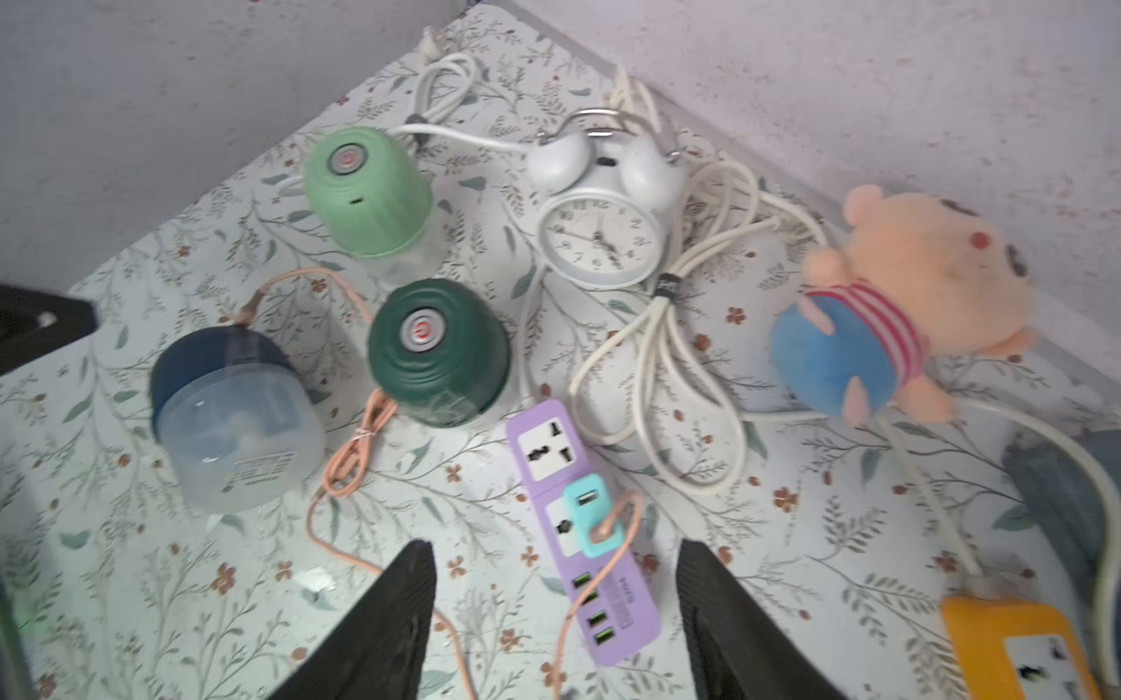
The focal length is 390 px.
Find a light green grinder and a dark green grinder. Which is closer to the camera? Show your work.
Light green grinder: at (368, 188), depth ~ 28.5 cm
Dark green grinder: at (438, 343), depth ~ 23.3 cm
Compare the depths: 23.3 < 28.5
Closer: dark green grinder
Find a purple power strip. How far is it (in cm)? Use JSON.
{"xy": [543, 436], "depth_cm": 29.0}
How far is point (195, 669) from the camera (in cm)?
27.8
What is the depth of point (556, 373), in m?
0.34
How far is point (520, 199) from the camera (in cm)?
41.0
